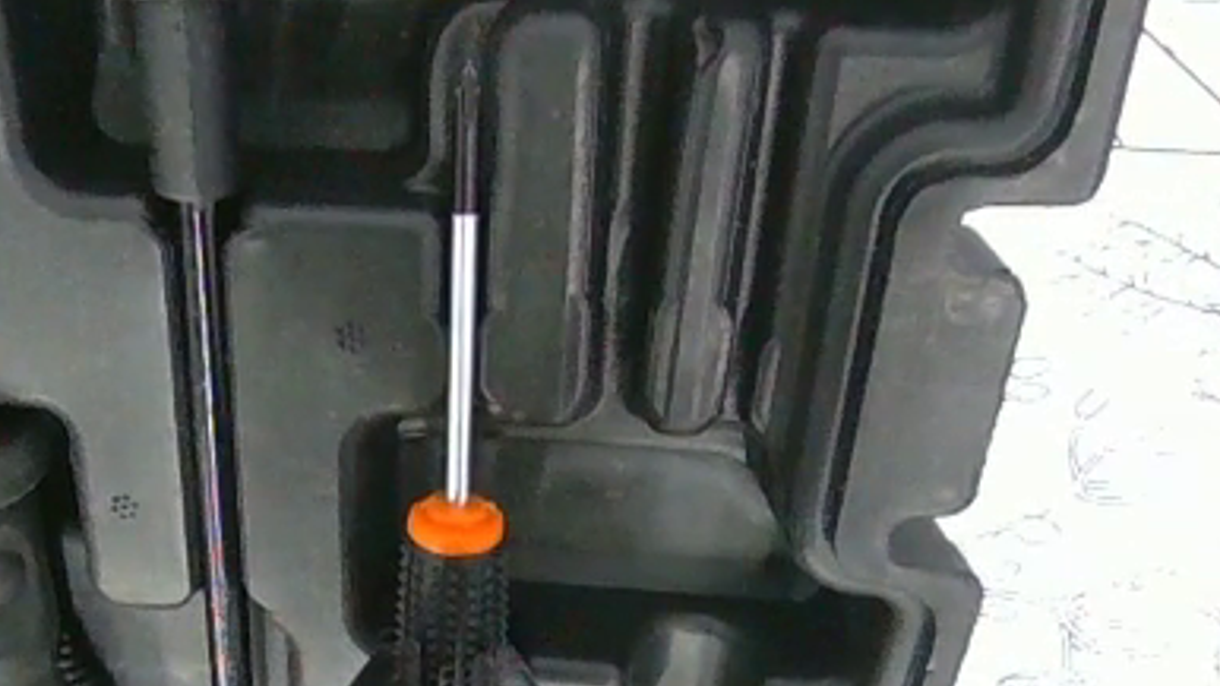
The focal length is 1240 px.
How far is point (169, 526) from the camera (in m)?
0.149
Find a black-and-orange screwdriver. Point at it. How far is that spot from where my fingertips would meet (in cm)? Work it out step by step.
Where the fingertips would meet: pixel (444, 671), depth: about 14.9 cm
Black-and-orange screwdriver: pixel (450, 595), depth: about 14.2 cm
Forward = object depth - fingertip depth = 14.2 - 14.9 = -0.7 cm
Right of the fingertips: about 0.1 cm
Down from the fingertips: about -1.0 cm
Total distance = sqrt(forward^2 + right^2 + down^2) = sqrt((-0.7)^2 + 0.1^2 + (-1.0)^2) = 1.2 cm
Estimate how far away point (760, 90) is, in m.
0.117
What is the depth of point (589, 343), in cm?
13.2
